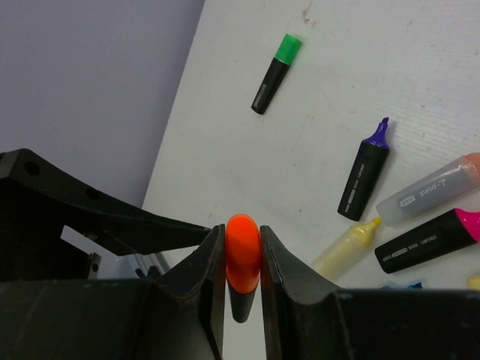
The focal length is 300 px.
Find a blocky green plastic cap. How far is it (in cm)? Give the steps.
Location: (290, 44)
Endpoints: (282, 62), (294, 37)
Size in pixels = sqrt((294 - 282)^2 + (62 - 37)^2) = 28 px
True size: about 3.2 cm
Distance = focal length * true size / size in pixels = 300 * 3.2 / 28 = 34.3 cm
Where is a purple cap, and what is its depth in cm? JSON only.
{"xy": [377, 139], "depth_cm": 26.7}
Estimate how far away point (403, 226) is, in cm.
25.1
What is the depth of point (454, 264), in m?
0.221
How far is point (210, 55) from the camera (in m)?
0.537
